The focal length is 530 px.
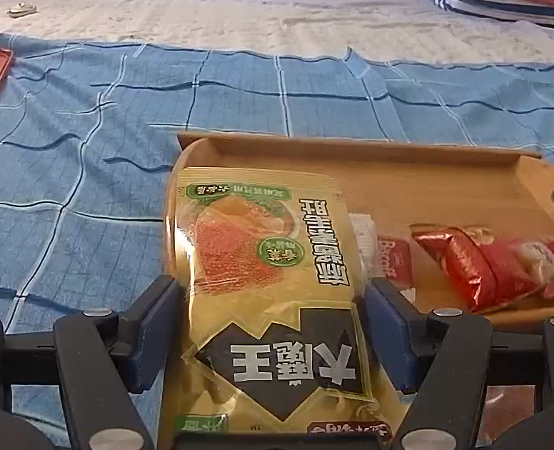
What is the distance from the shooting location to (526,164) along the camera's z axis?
0.508 meters

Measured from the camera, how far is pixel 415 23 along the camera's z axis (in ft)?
3.760

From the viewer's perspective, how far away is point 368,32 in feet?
3.428

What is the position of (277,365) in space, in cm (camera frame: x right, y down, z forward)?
(0.0, 3.5, 13.0)

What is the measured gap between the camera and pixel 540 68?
2.981ft

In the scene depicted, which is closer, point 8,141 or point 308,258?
point 308,258

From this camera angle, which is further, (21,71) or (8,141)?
(21,71)

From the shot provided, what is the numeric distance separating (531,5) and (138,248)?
1374 millimetres

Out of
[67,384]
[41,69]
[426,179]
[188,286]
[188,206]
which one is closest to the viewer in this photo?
[67,384]

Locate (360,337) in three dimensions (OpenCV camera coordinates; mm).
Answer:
(22, 30, 138)

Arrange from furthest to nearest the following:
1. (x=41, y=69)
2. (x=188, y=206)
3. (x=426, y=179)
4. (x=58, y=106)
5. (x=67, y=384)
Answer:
(x=41, y=69) → (x=58, y=106) → (x=426, y=179) → (x=188, y=206) → (x=67, y=384)

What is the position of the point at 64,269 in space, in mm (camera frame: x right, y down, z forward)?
(-142, 33, 339)

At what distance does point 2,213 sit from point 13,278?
8.7 cm

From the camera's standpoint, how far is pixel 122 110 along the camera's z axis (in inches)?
21.53

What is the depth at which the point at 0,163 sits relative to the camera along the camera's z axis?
0.449 meters

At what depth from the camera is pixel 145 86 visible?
640 mm

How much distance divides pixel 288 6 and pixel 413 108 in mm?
697

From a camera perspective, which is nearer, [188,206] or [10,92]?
[188,206]

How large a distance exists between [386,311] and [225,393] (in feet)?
0.140

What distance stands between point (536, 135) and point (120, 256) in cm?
53.0

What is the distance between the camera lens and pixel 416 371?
98 mm

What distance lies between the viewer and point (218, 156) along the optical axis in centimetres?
48.4

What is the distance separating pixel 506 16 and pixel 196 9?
2.782 feet
